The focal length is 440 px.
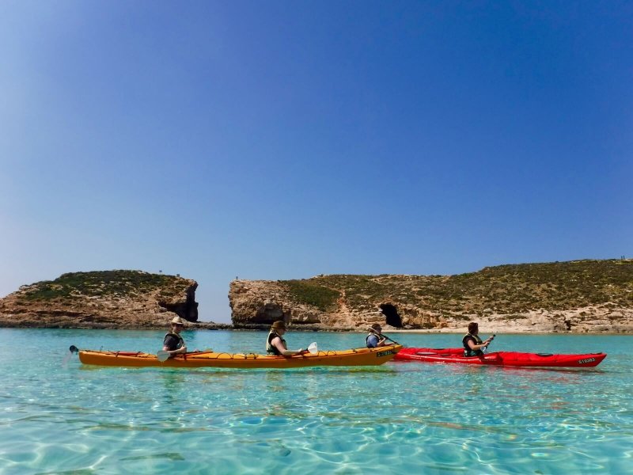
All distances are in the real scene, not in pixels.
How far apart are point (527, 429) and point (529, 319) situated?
5530cm

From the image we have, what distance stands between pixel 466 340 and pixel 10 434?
16.0m

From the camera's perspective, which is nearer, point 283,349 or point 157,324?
point 283,349

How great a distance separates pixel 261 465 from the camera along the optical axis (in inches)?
210

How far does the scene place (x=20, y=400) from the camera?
30.9 feet

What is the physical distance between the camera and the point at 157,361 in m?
15.0

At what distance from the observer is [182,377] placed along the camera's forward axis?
13477 mm

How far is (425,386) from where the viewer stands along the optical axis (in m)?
12.2

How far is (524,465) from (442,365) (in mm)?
12952

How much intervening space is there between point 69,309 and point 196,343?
131ft

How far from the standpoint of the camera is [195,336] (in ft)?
169

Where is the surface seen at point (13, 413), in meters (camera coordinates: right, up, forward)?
(-5.52, -3.21, 8.08)

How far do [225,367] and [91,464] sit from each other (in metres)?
9.73

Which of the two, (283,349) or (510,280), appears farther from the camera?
(510,280)

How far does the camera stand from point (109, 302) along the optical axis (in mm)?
69625

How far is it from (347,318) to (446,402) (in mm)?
58568

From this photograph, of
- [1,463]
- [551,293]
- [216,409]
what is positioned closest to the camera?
[1,463]

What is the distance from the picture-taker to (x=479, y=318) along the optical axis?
59562 millimetres

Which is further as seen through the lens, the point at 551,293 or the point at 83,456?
the point at 551,293

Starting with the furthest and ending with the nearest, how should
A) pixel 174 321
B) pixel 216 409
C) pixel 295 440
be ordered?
1. pixel 174 321
2. pixel 216 409
3. pixel 295 440

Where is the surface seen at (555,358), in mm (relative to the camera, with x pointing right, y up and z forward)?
(8956, -4515, 16578)

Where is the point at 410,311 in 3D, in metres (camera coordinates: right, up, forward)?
(13.66, -10.78, 64.56)

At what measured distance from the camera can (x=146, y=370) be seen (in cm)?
1509
